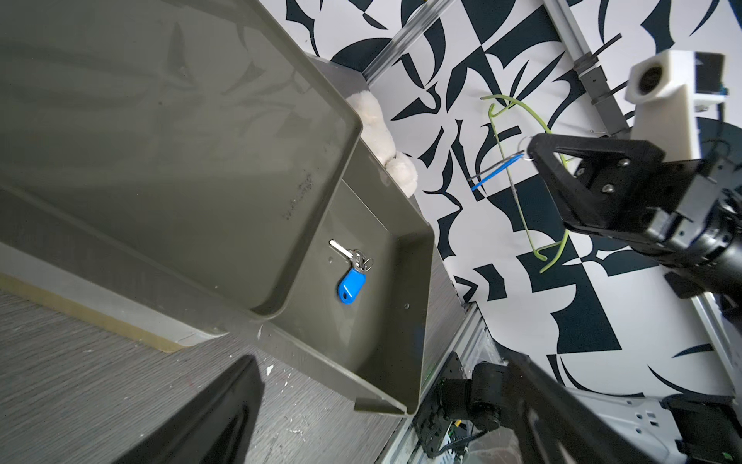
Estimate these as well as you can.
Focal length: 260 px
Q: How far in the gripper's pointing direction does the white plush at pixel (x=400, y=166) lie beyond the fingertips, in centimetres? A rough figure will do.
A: 44 centimetres ahead.
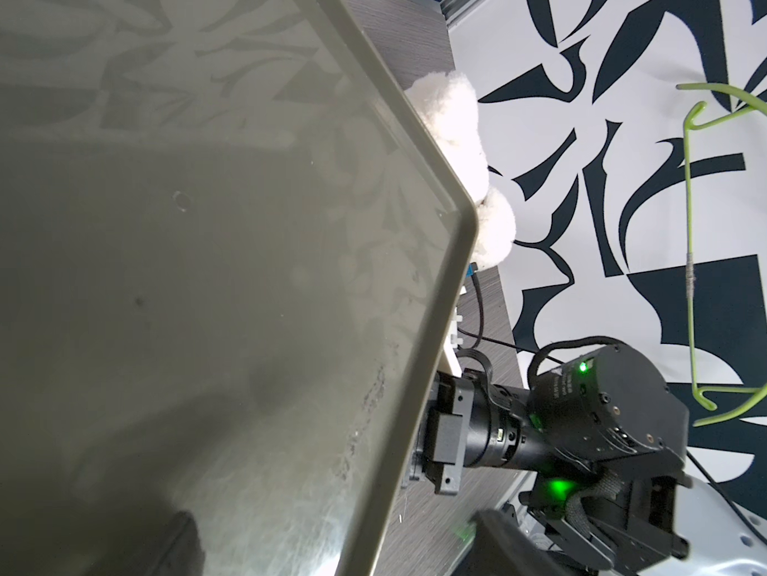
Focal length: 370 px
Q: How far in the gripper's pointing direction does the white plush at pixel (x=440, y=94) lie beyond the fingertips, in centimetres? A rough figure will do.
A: 38 centimetres ahead.
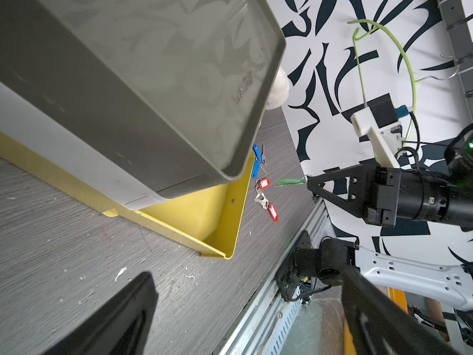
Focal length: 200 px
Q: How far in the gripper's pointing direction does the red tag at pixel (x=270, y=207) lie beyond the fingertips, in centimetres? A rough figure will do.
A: 35 centimetres ahead.
